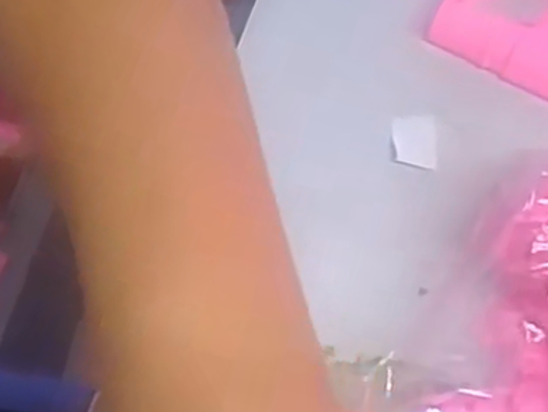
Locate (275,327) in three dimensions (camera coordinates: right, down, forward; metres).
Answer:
(0.001, 0.027, 0.203)

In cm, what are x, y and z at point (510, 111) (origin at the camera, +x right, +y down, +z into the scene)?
(11.5, -4.6, 41.1)

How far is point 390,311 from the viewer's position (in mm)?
350

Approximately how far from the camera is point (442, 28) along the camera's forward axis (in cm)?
43.7

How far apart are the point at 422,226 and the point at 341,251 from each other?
0.122 ft

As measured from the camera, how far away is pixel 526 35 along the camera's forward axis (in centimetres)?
42.7

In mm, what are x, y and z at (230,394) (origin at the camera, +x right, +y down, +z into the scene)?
(-9, 39, 187)

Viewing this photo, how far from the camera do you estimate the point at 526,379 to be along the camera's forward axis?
0.32m

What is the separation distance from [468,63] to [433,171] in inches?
2.98

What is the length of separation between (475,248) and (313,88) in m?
0.13

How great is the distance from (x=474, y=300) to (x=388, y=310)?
0.04 meters

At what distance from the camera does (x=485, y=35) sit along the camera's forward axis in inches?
16.95

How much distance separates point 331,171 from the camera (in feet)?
1.29

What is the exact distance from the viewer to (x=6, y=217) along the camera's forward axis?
1128 mm

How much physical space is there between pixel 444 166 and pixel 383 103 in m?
0.05

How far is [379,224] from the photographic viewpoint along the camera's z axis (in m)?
0.37

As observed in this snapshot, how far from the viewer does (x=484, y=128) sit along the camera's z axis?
0.41 metres
